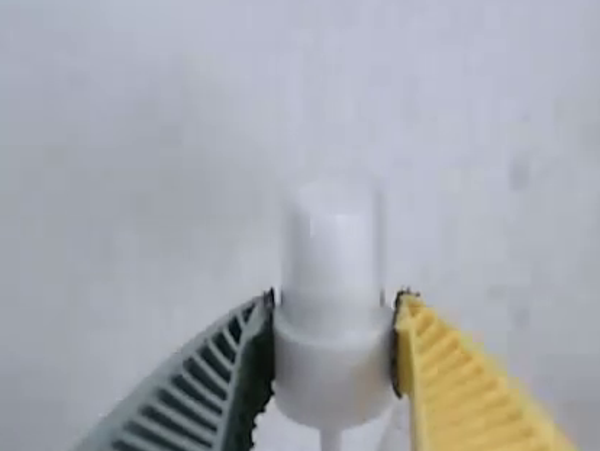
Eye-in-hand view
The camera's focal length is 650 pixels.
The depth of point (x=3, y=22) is 256 millimeters.
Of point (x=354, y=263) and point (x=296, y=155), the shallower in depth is point (x=354, y=263).
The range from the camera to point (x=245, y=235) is 234 millimeters.
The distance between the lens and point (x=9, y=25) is 256 millimeters.
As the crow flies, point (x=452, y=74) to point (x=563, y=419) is 129 millimeters.
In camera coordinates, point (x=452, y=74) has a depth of 243 millimeters.
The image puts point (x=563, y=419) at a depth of 213 millimeters.
